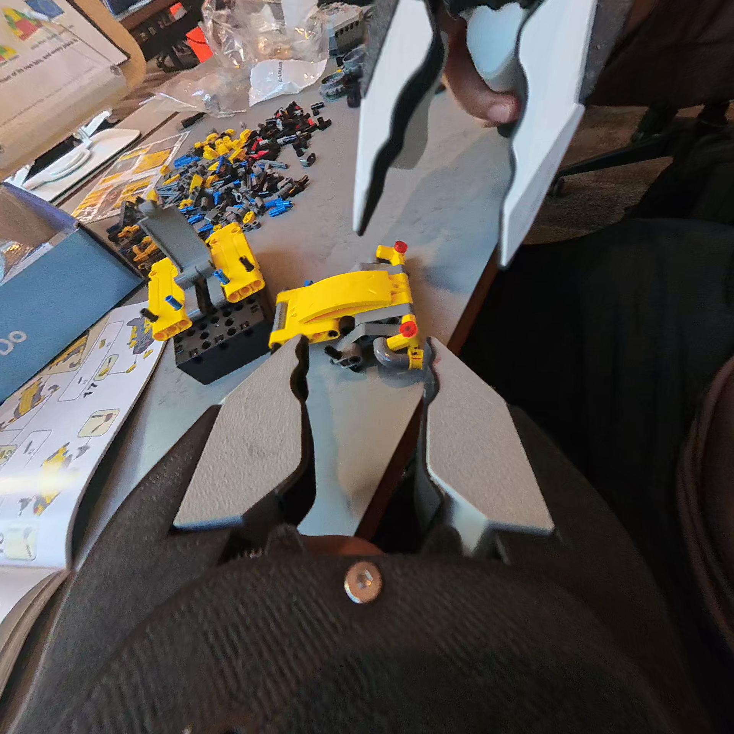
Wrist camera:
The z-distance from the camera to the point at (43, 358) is 23.6 centimetres.
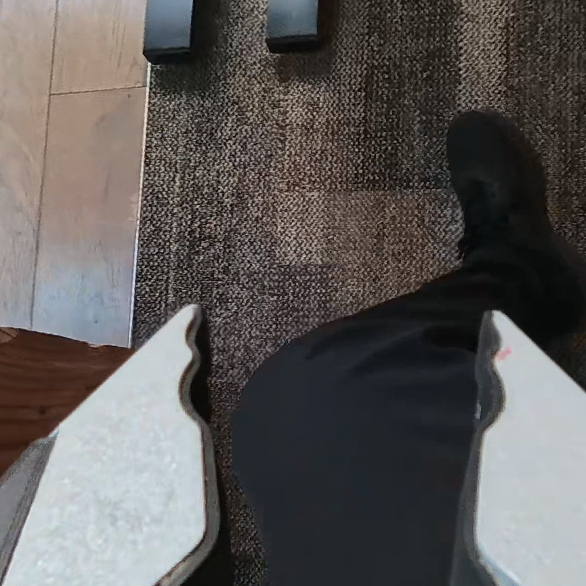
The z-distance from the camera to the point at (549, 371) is 10.1 centimetres.
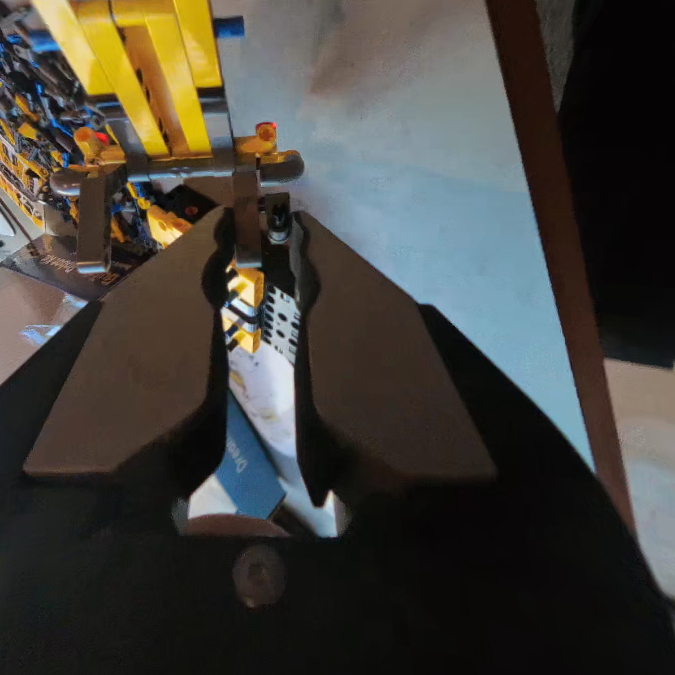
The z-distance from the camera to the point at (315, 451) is 7.7 centimetres.
